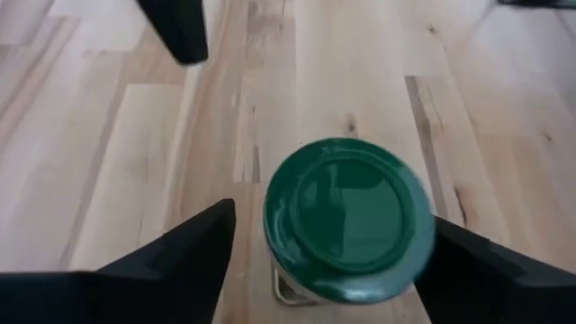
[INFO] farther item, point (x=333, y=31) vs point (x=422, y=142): point (x=333, y=31)
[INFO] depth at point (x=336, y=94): 9 inches
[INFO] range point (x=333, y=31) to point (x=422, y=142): 5 inches
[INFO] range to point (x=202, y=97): 9 inches
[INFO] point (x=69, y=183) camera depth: 7 inches
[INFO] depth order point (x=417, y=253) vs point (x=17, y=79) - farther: point (x=17, y=79)
